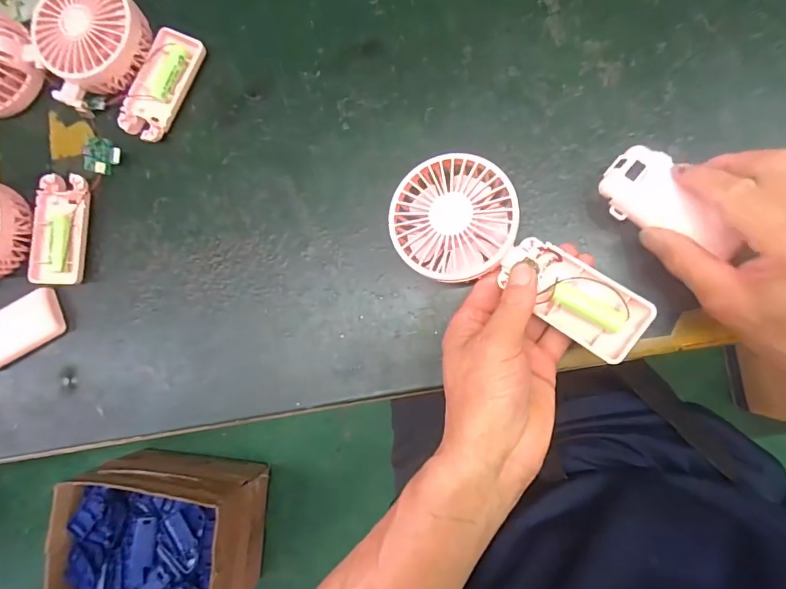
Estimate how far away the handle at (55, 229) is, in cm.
39.4
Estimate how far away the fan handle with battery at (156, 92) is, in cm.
39.5
